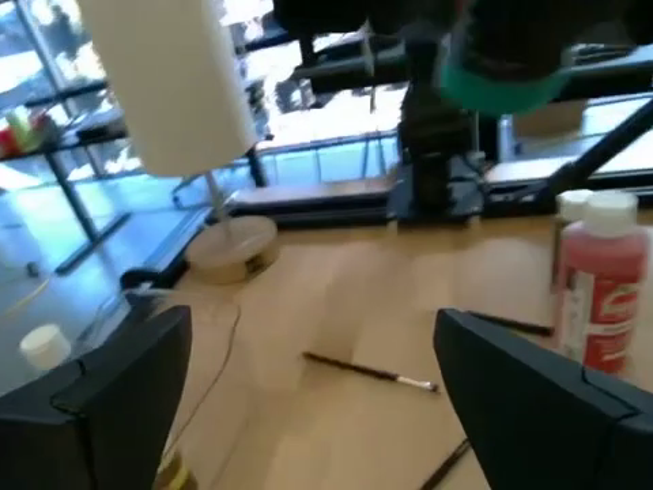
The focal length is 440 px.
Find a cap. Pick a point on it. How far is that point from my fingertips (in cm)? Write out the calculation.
Where the fingertips would meet: pixel (311, 326), depth ≈ 11.0 cm
Cap: pixel (612, 204), depth ≈ 28.2 cm
Forward = object depth − fingertip depth = 28.2 − 11.0 = 17.2 cm
Right of the fingertips ≈ 21.1 cm
Down from the fingertips ≈ -4.8 cm
Total distance = √(forward² + right² + down²) = √(17.2² + 21.1² + (-4.8)²) = 27.6 cm
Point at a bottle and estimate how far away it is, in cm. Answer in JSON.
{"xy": [607, 242], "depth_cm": 28.9}
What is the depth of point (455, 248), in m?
0.560
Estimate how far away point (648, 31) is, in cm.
14.2
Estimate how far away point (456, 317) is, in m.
0.097
